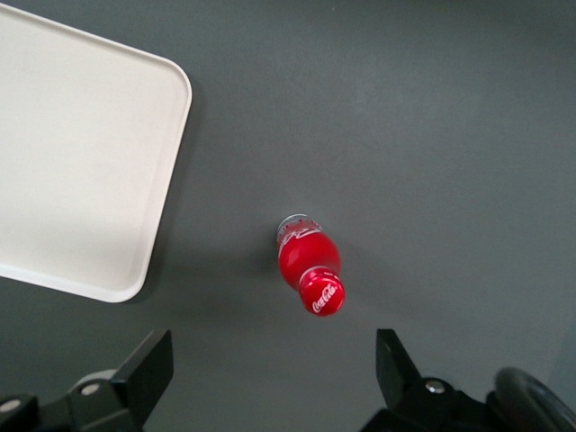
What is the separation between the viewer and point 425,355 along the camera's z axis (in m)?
0.420

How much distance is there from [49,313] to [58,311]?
10mm

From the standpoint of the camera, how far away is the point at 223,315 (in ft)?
1.283

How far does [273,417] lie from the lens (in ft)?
1.352

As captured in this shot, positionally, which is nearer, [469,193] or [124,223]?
[124,223]

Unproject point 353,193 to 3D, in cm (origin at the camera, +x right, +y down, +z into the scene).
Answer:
(6.8, -2.6, 38.8)

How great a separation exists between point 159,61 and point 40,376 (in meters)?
0.366

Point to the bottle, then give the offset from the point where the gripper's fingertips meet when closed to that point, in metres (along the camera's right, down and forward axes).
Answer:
[310,266], offset (0.022, -0.020, 0.073)

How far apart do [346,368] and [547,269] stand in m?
0.276

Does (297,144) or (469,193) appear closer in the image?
(297,144)

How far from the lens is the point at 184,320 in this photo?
387mm

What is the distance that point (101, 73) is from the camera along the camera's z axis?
0.347m

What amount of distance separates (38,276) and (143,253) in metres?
0.113

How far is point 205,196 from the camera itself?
1.225 feet

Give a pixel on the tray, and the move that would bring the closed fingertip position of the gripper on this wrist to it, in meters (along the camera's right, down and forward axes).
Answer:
[81,153], offset (-0.208, -0.118, 0.200)

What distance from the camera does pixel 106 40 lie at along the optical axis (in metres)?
0.341

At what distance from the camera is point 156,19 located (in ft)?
1.134

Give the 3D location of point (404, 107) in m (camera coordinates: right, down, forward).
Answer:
(0.124, -0.121, 0.382)
